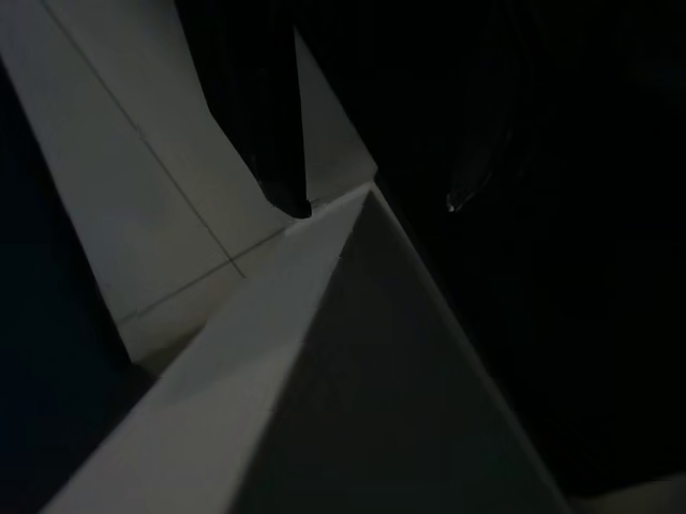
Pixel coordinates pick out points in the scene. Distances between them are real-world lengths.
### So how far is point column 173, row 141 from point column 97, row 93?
0.181 m

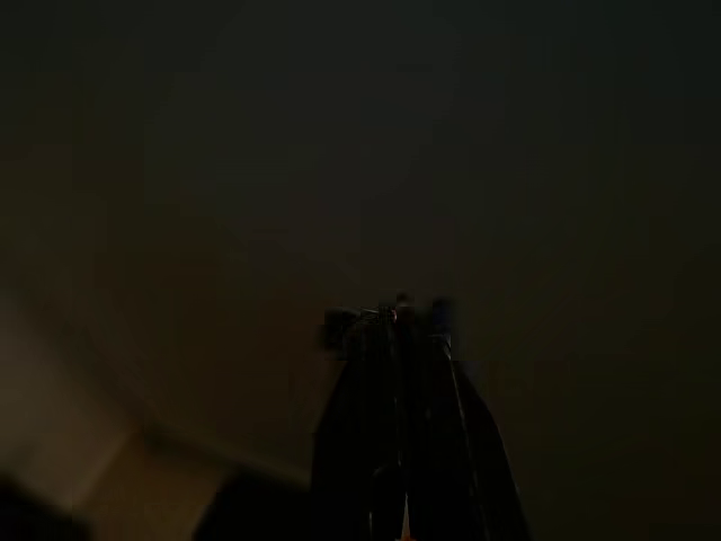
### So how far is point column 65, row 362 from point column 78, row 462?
0.200 m

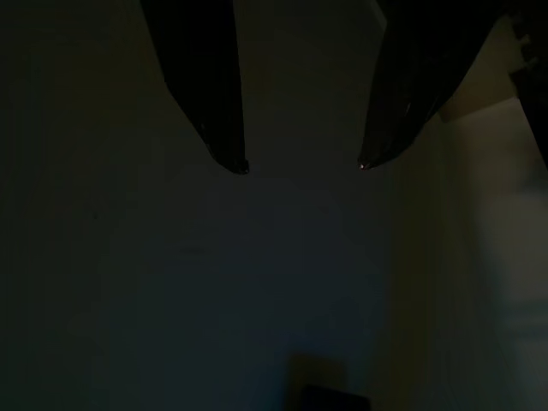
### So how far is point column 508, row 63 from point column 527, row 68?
0.049 m

